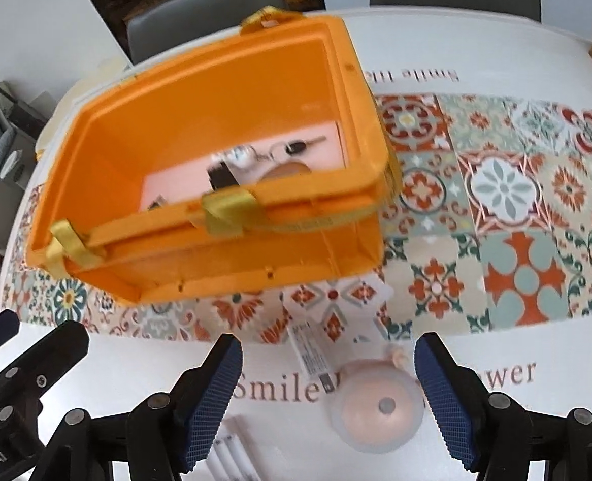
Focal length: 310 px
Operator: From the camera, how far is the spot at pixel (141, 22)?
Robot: 52.3 centimetres
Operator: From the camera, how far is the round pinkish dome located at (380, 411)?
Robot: 19.4 centimetres
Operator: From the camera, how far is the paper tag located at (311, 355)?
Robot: 22.1 centimetres
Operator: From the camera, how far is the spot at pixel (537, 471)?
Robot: 15.6 centimetres
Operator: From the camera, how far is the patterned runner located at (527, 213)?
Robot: 25.3 centimetres
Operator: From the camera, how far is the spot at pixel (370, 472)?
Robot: 20.2 centimetres
